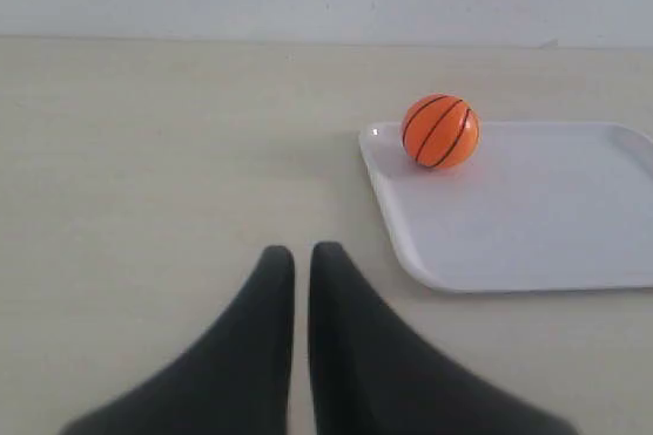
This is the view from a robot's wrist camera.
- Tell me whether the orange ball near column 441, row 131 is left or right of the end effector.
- Pretty sure it's right.
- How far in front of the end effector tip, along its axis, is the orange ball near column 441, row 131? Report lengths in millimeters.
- About 311 mm.
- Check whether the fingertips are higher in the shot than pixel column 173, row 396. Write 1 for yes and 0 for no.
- 1.
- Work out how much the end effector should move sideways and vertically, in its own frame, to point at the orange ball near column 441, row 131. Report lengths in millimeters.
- Shift 102 mm right and 61 mm down.
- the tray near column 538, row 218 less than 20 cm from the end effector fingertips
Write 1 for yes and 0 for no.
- 0
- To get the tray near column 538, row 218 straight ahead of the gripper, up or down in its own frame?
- It's down.
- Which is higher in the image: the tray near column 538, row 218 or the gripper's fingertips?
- The tray near column 538, row 218 is higher in the image.
